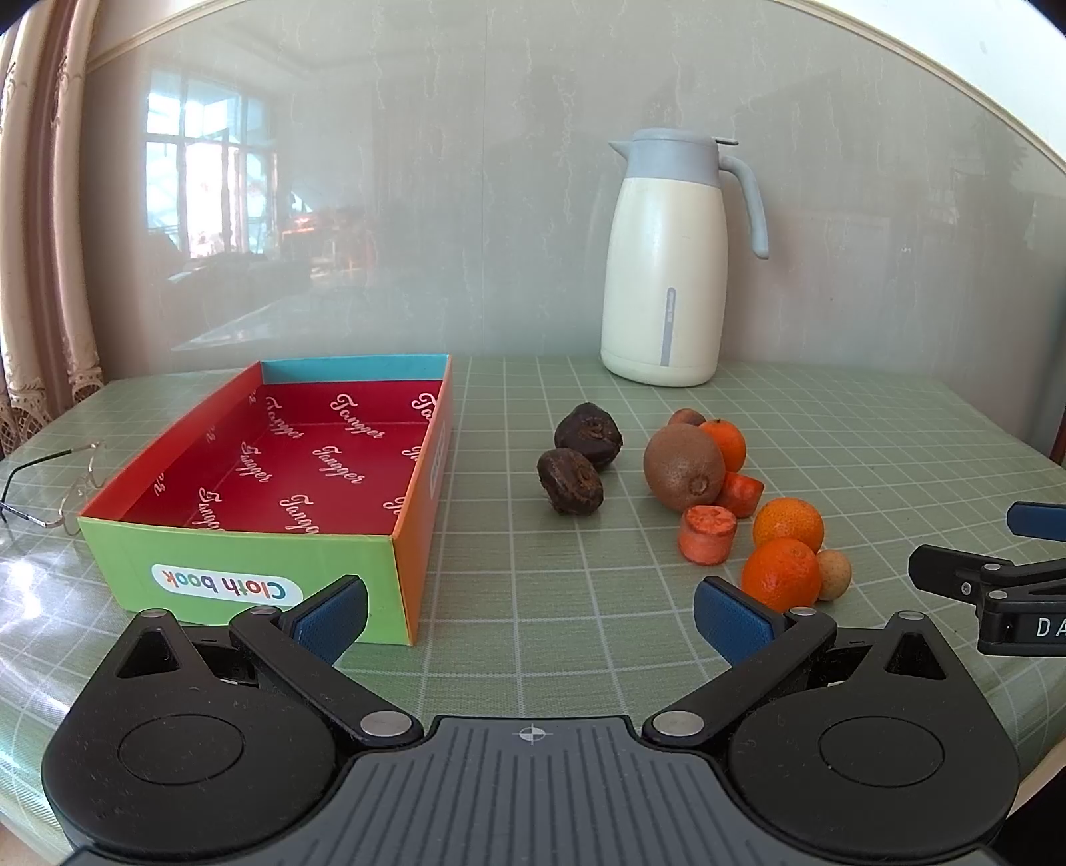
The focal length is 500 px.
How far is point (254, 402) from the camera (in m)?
0.350
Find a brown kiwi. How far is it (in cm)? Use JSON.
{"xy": [683, 458], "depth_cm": 26.9}
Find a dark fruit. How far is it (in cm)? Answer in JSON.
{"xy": [590, 431], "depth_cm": 33.2}
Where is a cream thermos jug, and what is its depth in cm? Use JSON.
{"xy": [664, 293], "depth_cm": 44.1}
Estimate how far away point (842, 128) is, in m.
0.460
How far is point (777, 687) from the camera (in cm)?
6.8
